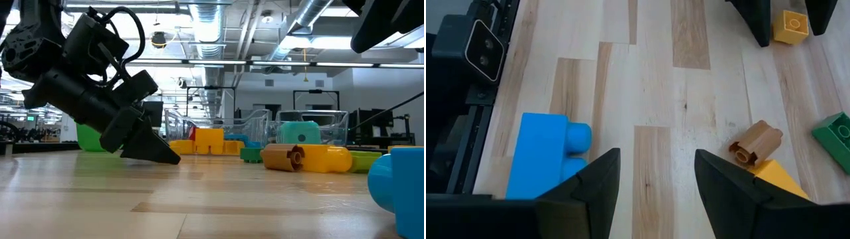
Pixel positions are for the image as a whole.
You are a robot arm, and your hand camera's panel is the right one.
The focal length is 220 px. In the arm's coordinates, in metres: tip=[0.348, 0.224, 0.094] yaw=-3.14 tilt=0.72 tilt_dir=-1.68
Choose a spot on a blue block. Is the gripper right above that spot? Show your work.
Blue block: pixel (549, 156)
Where the gripper would land: (638, 176)
Gap right in the image ≈ -0.077 m
Gap up in the image ≈ 0.012 m
Image right, in the arm's axes = (cos(yaw), sin(yaw)) = (cos(-3.14), sin(-3.14)) = (-1.000, -0.002)
Image up, in the arm's axes = (-sin(yaw), cos(yaw)) = (0.002, -1.000)
Move = gap right * image right + gap up * image up = -0.077 * (-1.000, -0.002) + 0.012 * (0.002, -1.000) = (0.077, -0.012) m
New position = tip + move = (0.348, 0.224) + (0.077, -0.012) = (0.425, 0.212) m
Length of the move = sqrt(0.077^2 + (-0.012)^2) = 0.078 m
Lined up (within 0.02 m)? 0.078 >= 0.02, so no
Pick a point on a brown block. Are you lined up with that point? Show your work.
Brown block: pixel (753, 143)
Where the gripper would land: (638, 176)
Gap right in the image ≈ 0.106 m
Gap up in the image ≈ 0.029 m
Image right, in the arm's axes = (cos(yaw), sin(yaw)) = (cos(-3.14), sin(-3.14)) = (-1.000, -0.002)
Image up, in the arm's axes = (-sin(yaw), cos(yaw)) = (0.002, -1.000)
Move = gap right * image right + gap up * image up = 0.106 * (-1.000, -0.002) + 0.029 * (0.002, -1.000) = (-0.106, -0.029) m
New position = tip + move = (0.348, 0.224) + (-0.106, -0.029) = (0.242, 0.195) m
Length of the move = sqrt((-0.106)^2 + (-0.029)^2) = 0.110 m
Lined up (within 0.02 m)? 0.110 >= 0.02, so no
